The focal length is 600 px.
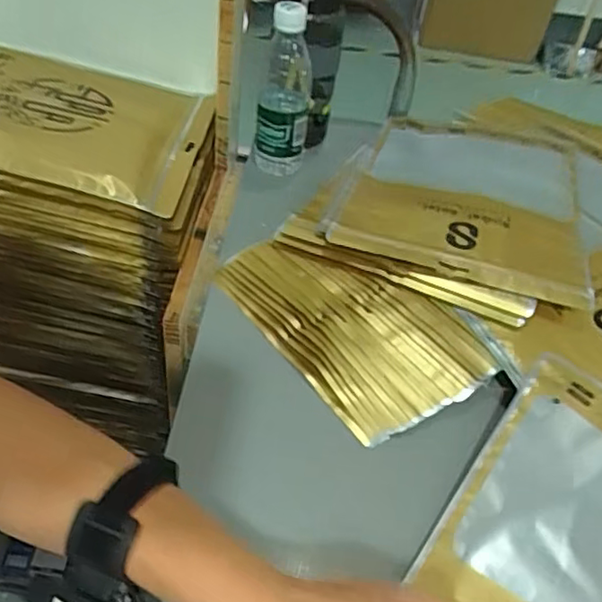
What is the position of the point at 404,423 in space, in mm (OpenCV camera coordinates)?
(81, 99, 478)

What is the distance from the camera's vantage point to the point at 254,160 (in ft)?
2.441

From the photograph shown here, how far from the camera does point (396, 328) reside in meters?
0.540

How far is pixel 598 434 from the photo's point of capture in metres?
0.493

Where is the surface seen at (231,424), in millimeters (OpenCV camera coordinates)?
(-72, 129, 605)

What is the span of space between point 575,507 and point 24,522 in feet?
1.258

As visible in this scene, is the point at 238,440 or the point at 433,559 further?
the point at 238,440

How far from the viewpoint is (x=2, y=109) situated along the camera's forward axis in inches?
23.64

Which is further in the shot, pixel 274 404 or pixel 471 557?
pixel 274 404

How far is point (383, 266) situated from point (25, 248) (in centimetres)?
35.2

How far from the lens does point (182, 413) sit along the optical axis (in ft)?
1.994

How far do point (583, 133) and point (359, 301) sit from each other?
1.562ft

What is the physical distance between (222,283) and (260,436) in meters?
0.161

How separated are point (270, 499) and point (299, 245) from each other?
271mm

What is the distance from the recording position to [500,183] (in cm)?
70.7

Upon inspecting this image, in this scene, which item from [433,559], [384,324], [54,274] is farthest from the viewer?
[54,274]

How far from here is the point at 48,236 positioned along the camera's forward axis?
0.585m

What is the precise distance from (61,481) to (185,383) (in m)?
0.289

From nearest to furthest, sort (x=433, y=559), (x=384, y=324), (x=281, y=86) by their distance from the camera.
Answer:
(x=433, y=559) < (x=384, y=324) < (x=281, y=86)

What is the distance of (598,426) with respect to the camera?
19.62 inches

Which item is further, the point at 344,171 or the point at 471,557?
the point at 344,171

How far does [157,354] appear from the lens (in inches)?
26.75

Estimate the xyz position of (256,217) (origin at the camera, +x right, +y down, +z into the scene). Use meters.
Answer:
(-0.053, -0.091, 0.697)
